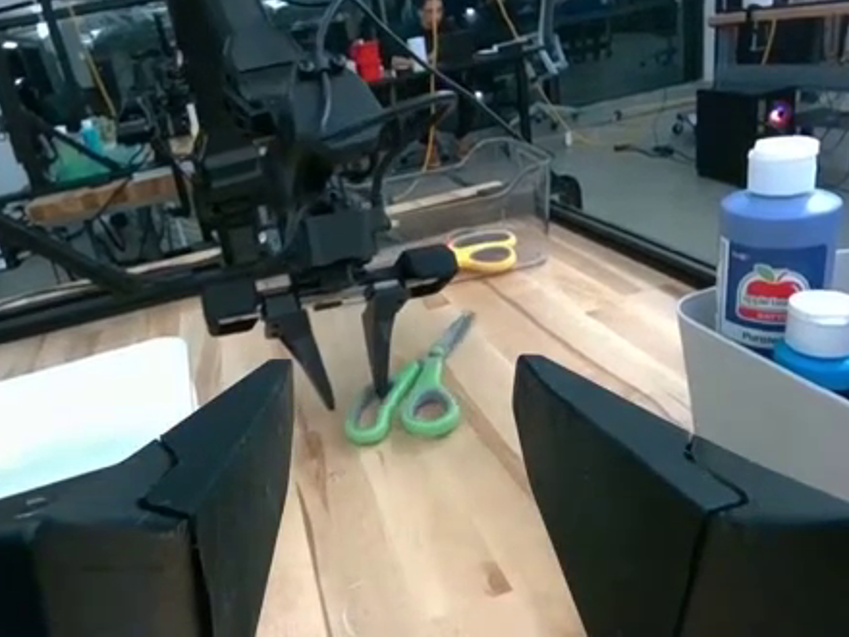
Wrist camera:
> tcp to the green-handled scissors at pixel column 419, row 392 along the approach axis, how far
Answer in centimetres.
Roughly 31.5 centimetres.
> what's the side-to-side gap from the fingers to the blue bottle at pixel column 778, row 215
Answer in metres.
Right by 0.184 metres.
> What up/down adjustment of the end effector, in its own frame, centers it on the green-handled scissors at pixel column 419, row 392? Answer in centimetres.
Down by 18.0 centimetres.
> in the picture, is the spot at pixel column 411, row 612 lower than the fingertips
Yes.
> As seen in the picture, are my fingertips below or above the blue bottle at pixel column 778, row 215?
Below.
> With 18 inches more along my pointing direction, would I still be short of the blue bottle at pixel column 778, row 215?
No.
